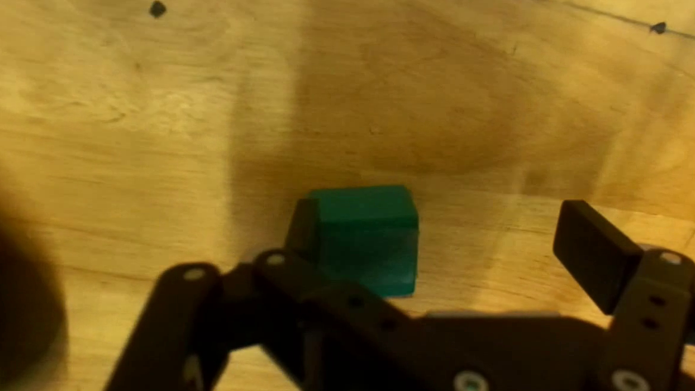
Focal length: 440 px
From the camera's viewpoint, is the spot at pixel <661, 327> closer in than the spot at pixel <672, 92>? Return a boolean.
True

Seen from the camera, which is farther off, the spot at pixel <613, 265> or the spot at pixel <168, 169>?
The spot at pixel <168, 169>

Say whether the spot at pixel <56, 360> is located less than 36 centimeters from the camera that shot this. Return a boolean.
True

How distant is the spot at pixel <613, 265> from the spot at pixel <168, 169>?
Approx. 15.5 centimeters

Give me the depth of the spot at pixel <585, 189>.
Approx. 18.4 centimeters

